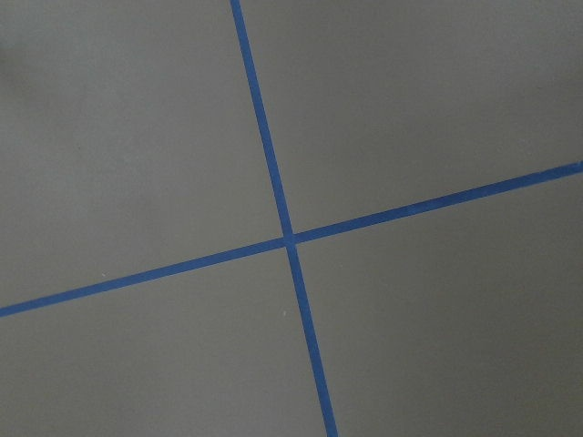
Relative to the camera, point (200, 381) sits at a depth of 422 millimeters.
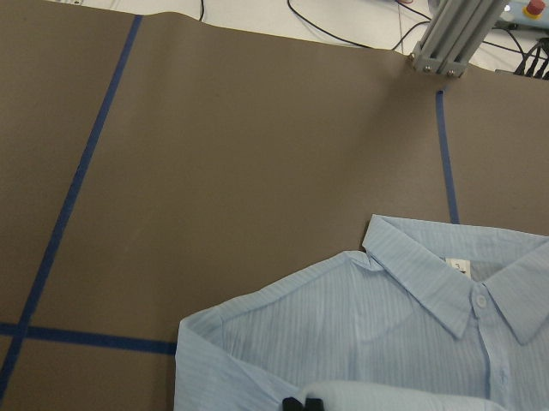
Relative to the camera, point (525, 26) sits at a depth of 713 millimeters.
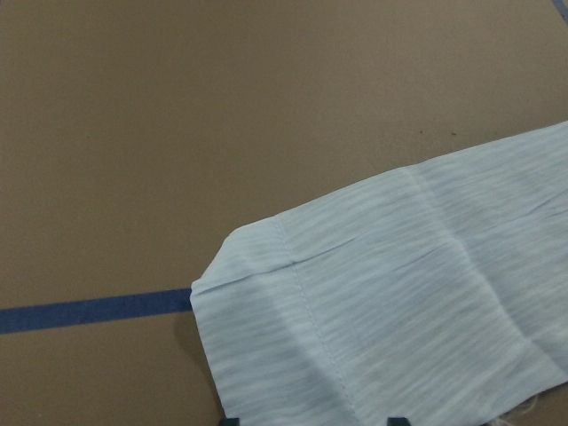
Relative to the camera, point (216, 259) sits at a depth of 185 millimeters.
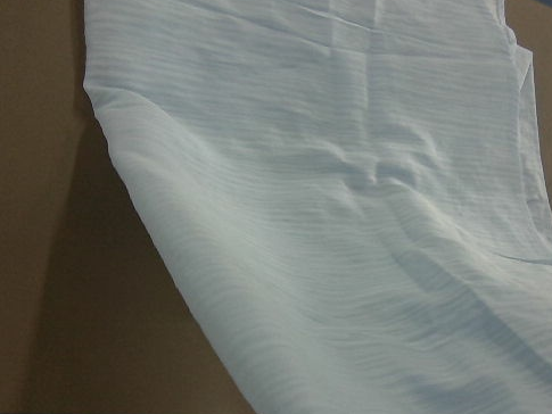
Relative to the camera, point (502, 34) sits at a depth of 437 millimeters.
